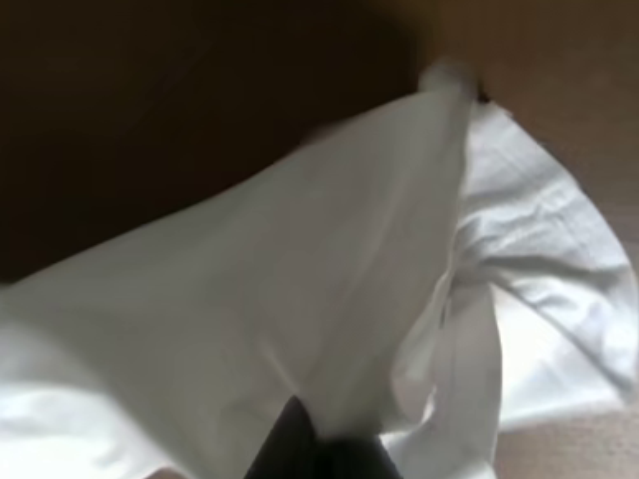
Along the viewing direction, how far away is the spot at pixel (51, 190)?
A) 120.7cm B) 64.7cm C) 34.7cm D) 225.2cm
C

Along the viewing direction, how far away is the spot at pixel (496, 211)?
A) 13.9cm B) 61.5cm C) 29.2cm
C

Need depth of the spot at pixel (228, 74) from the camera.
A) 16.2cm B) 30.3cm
B

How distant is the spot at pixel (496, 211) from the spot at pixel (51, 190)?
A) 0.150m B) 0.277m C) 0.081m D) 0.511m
B

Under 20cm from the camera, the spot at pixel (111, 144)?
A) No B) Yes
A

